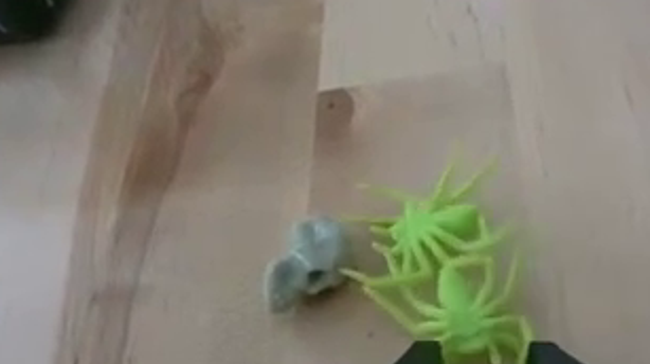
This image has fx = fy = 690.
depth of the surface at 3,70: 20.2 centimeters
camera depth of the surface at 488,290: 11.6 centimeters
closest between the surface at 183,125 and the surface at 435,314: the surface at 435,314
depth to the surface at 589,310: 11.0 centimeters
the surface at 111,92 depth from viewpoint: 18.3 centimeters
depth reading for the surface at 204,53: 18.3 centimeters
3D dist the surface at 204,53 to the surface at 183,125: 2.4 centimeters
